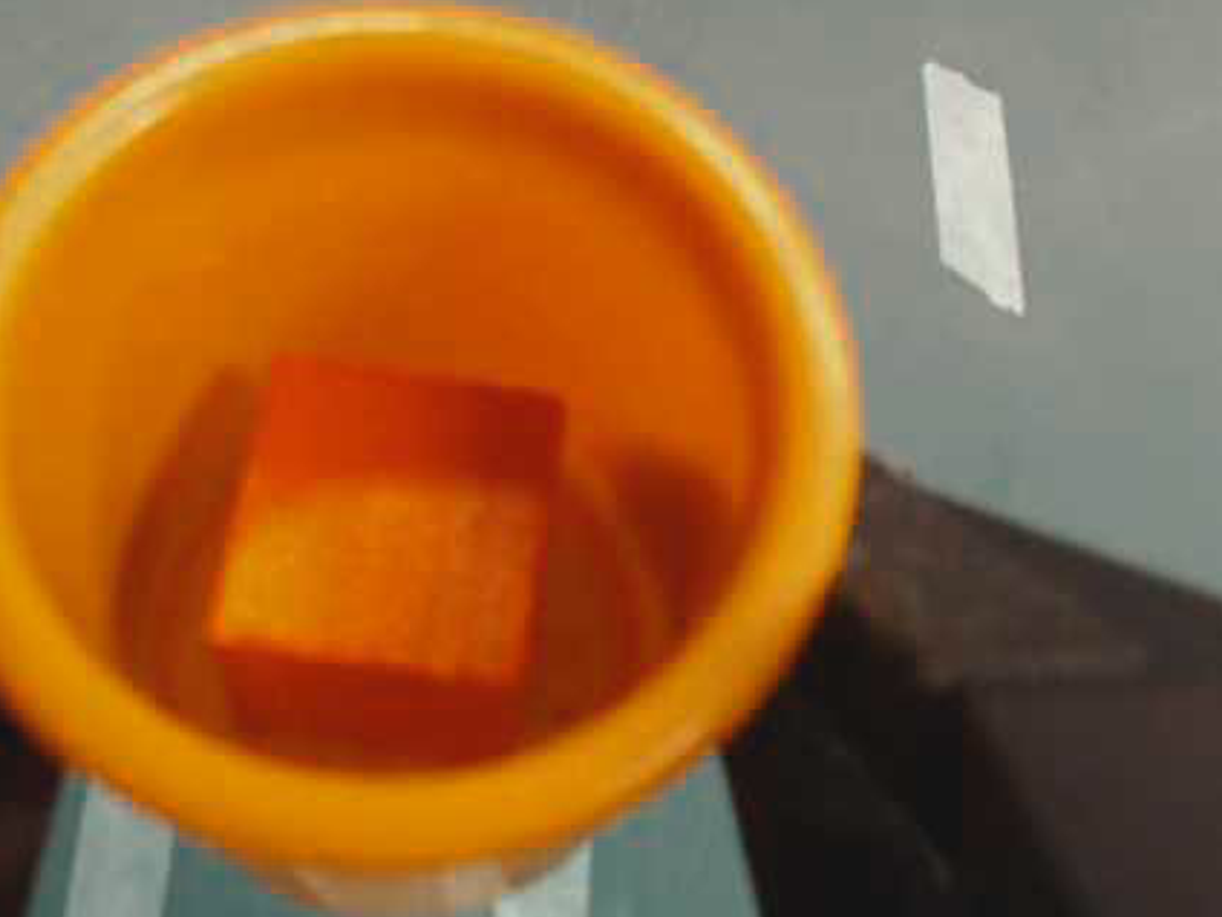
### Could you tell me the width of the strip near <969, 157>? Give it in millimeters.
12

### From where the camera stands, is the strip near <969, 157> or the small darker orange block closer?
small darker orange block

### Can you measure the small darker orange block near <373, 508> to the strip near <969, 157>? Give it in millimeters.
184

